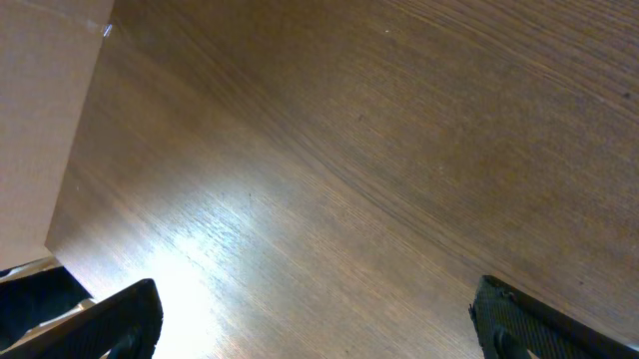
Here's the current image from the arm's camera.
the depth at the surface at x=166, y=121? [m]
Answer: 0.409
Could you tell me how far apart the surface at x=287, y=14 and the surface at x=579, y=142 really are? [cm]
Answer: 28.6
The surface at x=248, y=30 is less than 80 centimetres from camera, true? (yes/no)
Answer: Yes
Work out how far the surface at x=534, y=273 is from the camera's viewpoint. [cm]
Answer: 27.1
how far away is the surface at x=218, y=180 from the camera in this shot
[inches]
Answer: 15.3
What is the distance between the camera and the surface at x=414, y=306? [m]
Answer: 0.313
